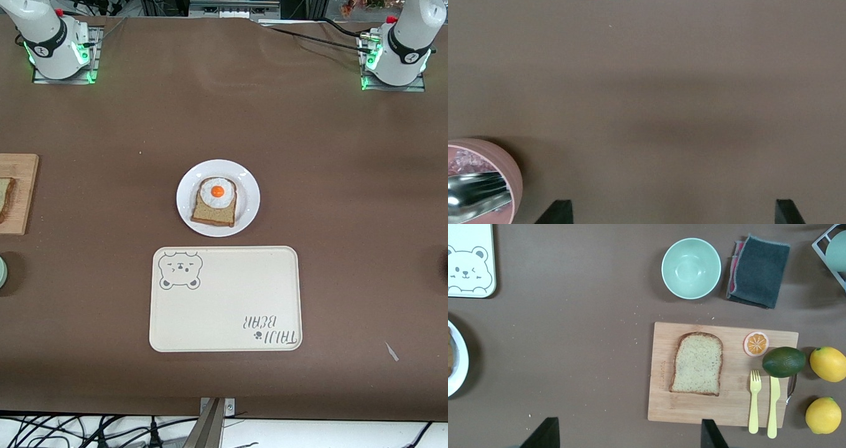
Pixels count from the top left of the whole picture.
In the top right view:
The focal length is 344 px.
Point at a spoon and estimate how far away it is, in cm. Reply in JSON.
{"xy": [459, 197], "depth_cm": 59.4}
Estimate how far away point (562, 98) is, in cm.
61.7
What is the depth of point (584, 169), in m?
0.652
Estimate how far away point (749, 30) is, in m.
0.584
